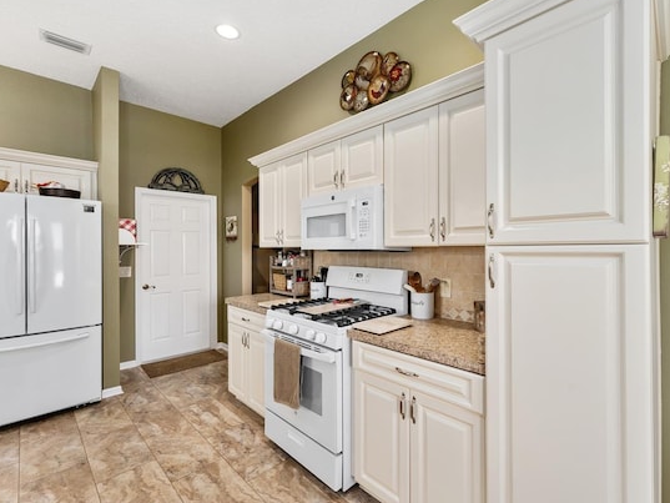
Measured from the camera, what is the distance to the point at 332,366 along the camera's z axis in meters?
1.96

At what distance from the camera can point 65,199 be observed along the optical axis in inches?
122

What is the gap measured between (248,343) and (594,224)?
2542 mm

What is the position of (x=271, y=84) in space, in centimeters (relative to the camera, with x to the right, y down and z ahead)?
(-63, -170, 363)

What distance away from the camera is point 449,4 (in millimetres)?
2214

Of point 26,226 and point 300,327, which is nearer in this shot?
point 300,327

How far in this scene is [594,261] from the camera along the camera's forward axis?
1.06m

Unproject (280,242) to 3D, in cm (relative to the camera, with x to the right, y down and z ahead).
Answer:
(-48, -8, 323)

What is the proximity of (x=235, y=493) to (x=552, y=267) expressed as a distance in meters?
2.07

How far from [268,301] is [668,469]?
2.64 m

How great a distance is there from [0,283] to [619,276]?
12.6 ft

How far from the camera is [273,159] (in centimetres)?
324

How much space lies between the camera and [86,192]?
3631 millimetres

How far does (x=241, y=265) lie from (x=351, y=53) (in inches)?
108

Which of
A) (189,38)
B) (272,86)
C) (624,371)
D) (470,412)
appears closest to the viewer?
(624,371)

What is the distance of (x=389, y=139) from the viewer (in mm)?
2181

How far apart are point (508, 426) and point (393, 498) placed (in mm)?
820

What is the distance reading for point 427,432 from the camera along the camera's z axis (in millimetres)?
1566

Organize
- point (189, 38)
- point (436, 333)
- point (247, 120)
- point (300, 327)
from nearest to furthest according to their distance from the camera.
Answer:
point (436, 333)
point (300, 327)
point (189, 38)
point (247, 120)

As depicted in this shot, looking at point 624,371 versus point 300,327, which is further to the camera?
point 300,327

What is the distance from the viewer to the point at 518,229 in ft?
4.02

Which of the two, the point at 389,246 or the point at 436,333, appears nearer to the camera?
the point at 436,333

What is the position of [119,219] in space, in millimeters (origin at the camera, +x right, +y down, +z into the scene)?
(-2277, -346, 3914)
